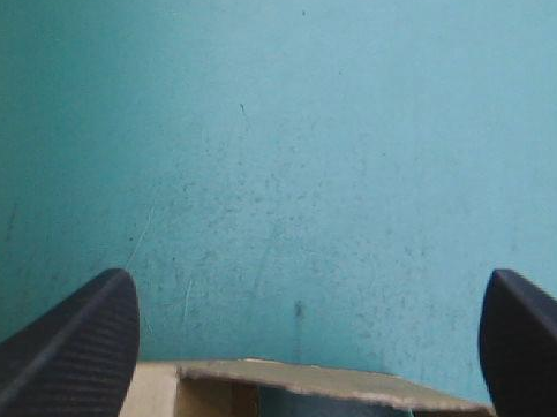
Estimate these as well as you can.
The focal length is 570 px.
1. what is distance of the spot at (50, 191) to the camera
0.390 m
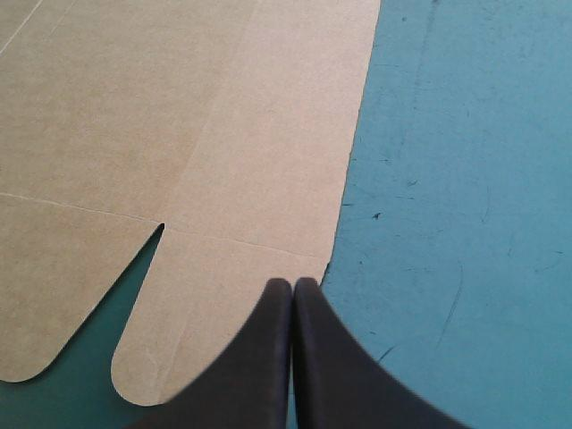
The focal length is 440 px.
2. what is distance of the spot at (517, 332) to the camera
0.230 m
